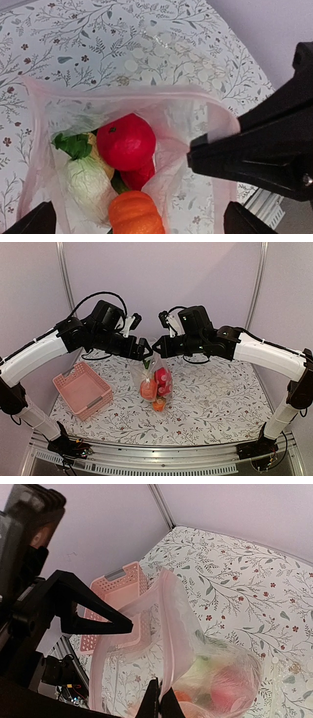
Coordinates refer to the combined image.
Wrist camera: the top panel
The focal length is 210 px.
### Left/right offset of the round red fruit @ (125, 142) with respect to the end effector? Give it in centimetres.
Just about 1.6 centimetres left.

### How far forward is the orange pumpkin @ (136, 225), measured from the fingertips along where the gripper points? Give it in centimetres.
Roughly 6.0 centimetres.

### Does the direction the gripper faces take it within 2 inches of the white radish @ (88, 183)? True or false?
False

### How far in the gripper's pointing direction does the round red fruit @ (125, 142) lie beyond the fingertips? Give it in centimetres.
Still 14.2 centimetres.

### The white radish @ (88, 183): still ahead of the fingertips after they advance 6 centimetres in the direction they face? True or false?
True

